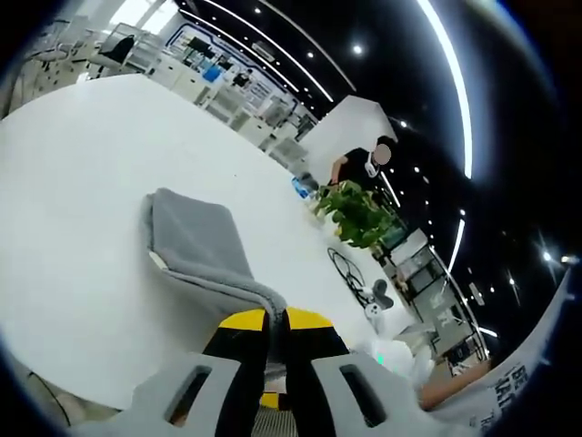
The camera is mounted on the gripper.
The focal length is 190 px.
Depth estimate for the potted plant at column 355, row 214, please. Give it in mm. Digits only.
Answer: 795
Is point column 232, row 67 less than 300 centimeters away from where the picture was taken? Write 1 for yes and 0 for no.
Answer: 0
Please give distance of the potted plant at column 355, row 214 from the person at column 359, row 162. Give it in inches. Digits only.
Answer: 46.9
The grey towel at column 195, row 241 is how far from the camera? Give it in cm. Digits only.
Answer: 28.5
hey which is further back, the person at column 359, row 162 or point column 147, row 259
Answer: person at column 359, row 162
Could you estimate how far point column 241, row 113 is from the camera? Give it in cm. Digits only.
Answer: 239.8
